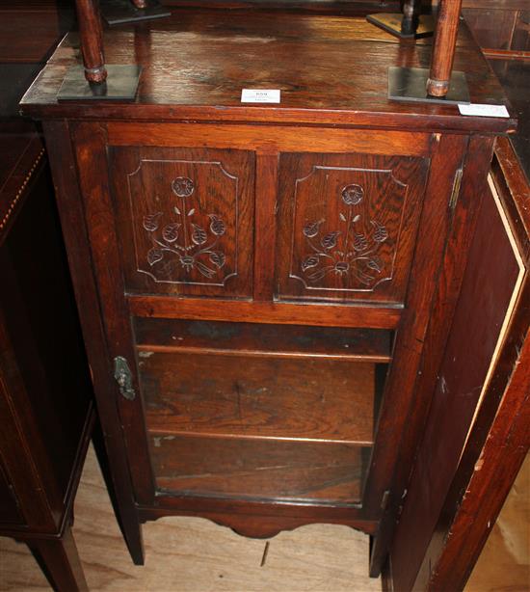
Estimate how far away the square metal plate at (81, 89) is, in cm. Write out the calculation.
Endpoints: (62, 81), (139, 81)
Physical span ≈ 9.2 cm
Span in pixels = 139 - 62 = 77 px
Focal length ≈ 700 px
Depth = focal length × physical span / span in pixels = 700 × 9.2 / 77 = 83.6 cm
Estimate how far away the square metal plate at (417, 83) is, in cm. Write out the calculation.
Endpoints: (387, 84), (468, 88)
Physical span ≈ 9.7 cm
Span in pixels = √((468 - 387)² + (88 - 84)²) = 81 px
Depth = focal length × physical span / span in pixels = 700 × 9.7 / 81 = 83.8 cm
